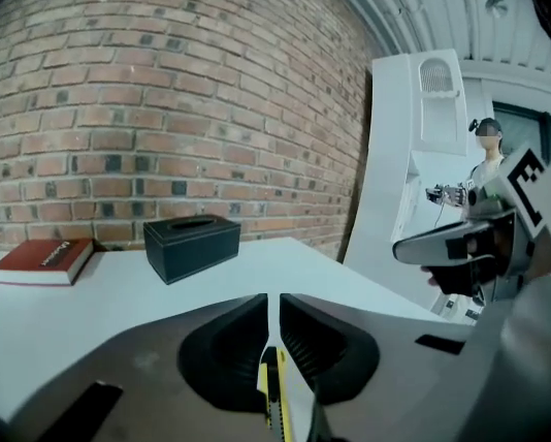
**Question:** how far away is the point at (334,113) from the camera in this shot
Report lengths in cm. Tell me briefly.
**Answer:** Estimated at 64.6 centimetres.

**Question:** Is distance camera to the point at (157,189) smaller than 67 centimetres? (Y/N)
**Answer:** Y.

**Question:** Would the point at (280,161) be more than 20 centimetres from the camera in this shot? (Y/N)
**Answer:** Y.

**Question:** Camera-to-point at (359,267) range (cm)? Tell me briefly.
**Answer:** Estimated at 87.3 centimetres.

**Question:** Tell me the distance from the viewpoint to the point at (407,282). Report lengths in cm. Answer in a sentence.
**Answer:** I'd say 66.3 centimetres.

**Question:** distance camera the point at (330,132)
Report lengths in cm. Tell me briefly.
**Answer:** 66.3 centimetres from the camera.

